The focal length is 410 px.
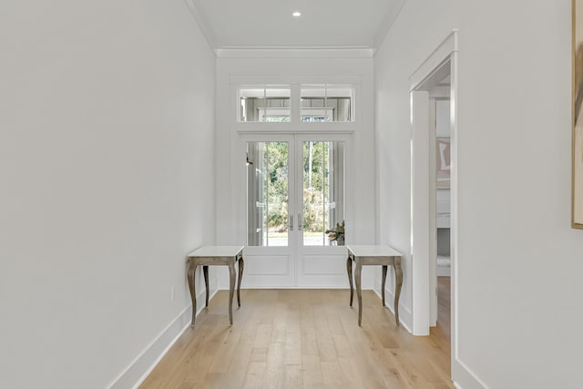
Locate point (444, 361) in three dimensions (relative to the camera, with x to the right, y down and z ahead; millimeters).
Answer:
(1140, 1245, 3057)

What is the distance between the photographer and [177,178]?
3627 millimetres

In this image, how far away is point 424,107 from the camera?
367cm

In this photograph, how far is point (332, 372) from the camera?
2850 millimetres

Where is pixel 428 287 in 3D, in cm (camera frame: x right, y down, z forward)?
(125, 85, 374)

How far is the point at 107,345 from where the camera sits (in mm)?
2250

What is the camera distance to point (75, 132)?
75.7 inches

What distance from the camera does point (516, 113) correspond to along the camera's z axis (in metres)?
1.97

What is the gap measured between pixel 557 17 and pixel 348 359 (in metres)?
2.51

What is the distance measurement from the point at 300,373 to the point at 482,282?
1355 millimetres

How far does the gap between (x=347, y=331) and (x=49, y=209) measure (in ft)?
9.25

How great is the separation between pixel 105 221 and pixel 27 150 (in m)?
0.71

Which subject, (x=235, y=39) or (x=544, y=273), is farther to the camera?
(x=235, y=39)

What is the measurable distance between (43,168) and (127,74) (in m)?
1.08

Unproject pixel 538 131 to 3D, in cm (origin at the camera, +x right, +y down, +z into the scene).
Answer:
(108, -27, 179)

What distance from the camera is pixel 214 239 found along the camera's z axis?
5.35 metres

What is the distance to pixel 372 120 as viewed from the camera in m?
5.47

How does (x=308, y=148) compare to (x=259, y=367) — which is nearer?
(x=259, y=367)

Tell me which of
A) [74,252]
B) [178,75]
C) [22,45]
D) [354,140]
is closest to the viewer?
[22,45]

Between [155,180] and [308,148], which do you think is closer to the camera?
[155,180]

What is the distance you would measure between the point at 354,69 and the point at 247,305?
11.0ft

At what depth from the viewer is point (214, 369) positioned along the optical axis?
2.90 metres

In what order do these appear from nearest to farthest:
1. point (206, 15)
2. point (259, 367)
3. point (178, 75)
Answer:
point (259, 367), point (178, 75), point (206, 15)
